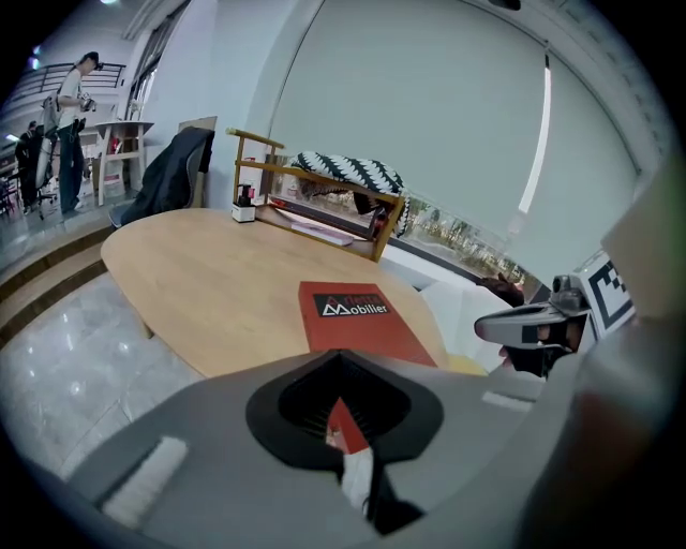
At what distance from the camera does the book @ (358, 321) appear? 23.9 centimeters
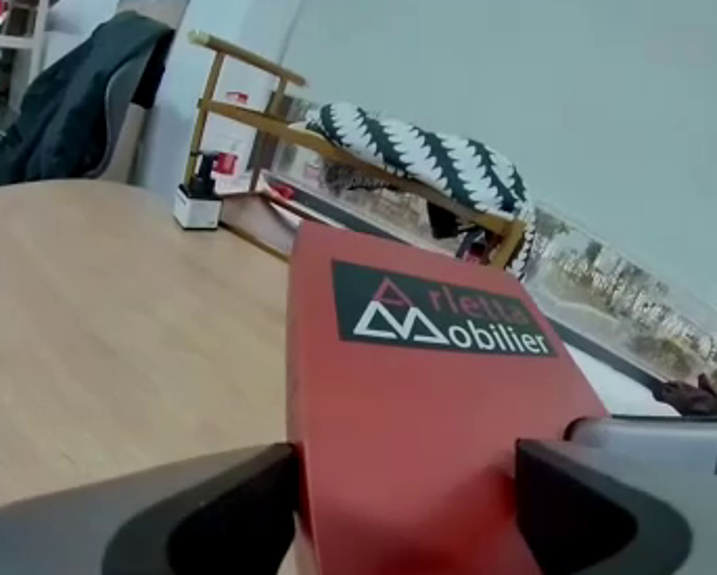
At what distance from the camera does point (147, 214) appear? 53.8 centimeters
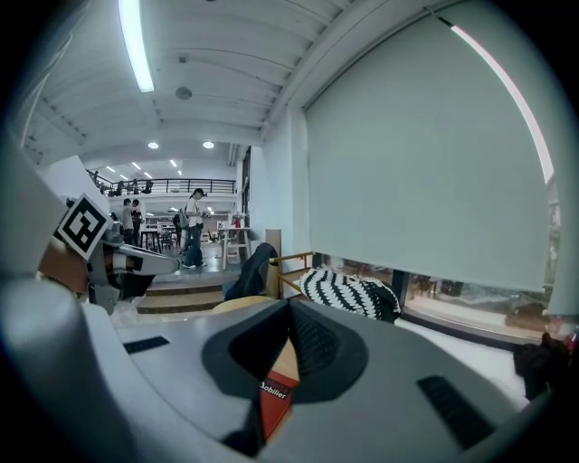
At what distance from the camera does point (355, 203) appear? 93.1 centimeters
